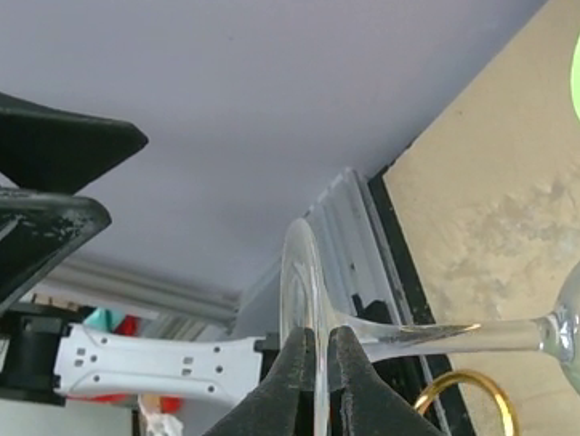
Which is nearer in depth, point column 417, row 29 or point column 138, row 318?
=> point column 417, row 29
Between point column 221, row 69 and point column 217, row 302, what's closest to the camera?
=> point column 221, row 69
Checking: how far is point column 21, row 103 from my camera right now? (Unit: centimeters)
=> 30.1 centimeters
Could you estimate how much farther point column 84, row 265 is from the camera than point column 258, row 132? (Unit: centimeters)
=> 11.3 centimeters
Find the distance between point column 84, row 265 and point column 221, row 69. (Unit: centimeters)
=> 34.2 centimeters
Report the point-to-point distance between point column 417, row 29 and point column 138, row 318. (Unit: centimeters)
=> 57.8 centimeters
